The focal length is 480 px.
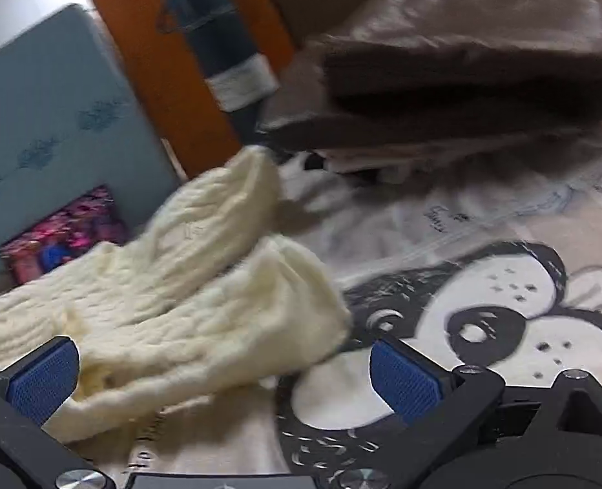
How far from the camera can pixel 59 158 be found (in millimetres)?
492

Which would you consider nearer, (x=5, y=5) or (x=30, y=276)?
(x=30, y=276)

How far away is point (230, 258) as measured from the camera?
318mm

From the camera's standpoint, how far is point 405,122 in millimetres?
266

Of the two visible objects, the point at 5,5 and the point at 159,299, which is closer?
the point at 159,299

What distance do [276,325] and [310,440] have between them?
0.151 ft

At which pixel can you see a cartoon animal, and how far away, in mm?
(484, 313), 184 mm

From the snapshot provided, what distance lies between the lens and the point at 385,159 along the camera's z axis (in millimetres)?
315

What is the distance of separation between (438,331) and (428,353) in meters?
0.012

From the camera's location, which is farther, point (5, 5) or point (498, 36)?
point (5, 5)

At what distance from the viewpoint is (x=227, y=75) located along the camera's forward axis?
1.483 feet

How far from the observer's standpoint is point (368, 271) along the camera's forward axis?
24.9 centimetres

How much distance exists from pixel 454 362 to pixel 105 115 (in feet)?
1.523

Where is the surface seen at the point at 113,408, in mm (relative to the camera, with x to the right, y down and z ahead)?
(-76, 69, 180)

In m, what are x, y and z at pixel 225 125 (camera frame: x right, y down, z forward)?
(-0.087, -0.140, 0.548)

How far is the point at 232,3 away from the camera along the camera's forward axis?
1.425ft

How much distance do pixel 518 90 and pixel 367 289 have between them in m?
0.136

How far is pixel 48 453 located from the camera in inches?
2.34
